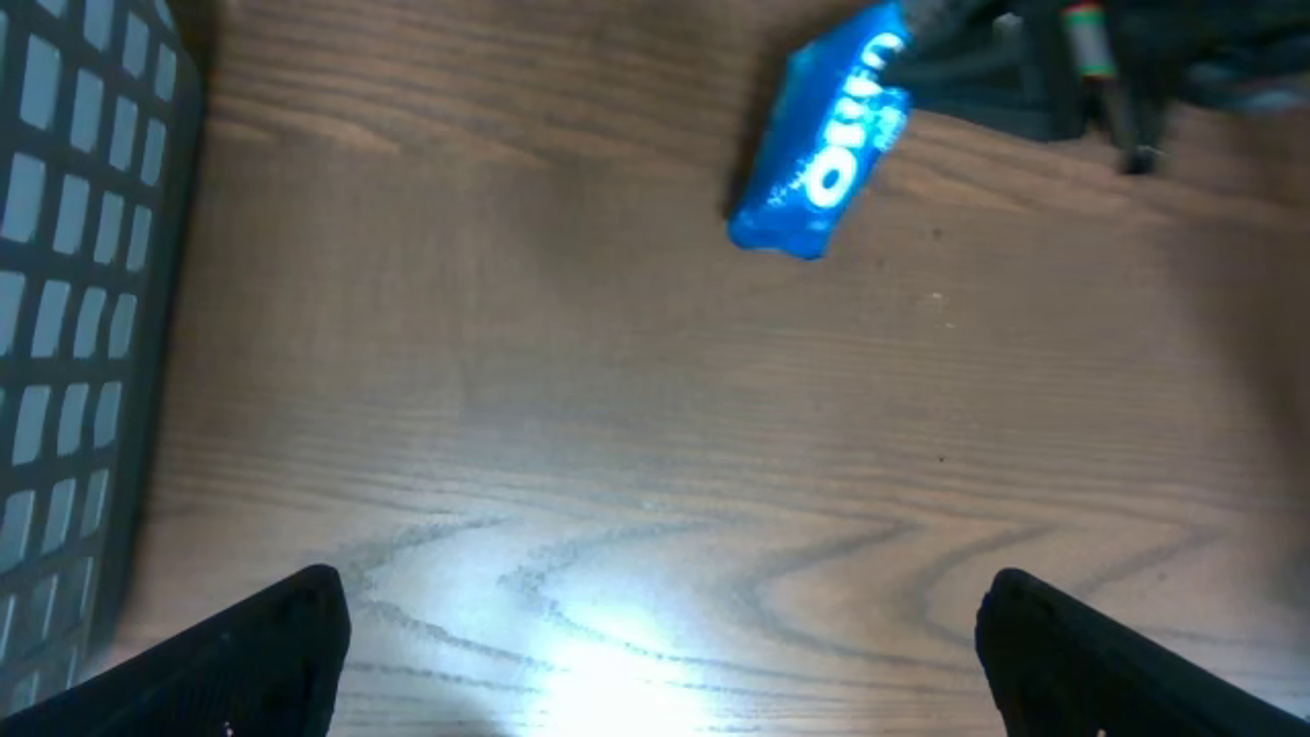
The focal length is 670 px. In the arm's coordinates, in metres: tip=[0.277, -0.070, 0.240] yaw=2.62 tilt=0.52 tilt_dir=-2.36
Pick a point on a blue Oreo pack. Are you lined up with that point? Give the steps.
Blue Oreo pack: pixel (840, 119)
Where the gripper would land: (584, 453)
Offset right in the picture ~ 0.108 m
Offset up in the picture ~ 0.155 m
Picture right, in the arm's axes = (cos(yaw), sin(yaw)) = (cos(2.62), sin(2.62)) = (-0.867, 0.498)
Picture up, in the arm's axes = (-sin(yaw), cos(yaw)) = (-0.498, -0.867)
Move = offset right * picture right + offset up * picture up = 0.108 * (-0.867, 0.498) + 0.155 * (-0.498, -0.867) = (-0.171, -0.081) m
Target = tip + move = (0.277, -0.070) + (-0.171, -0.081) = (0.106, -0.151) m
Distance to move = sqrt((-0.171)**2 + (-0.081)**2) = 0.189 m
Lined up (within 0.02 m)? 0.189 >= 0.02, so no
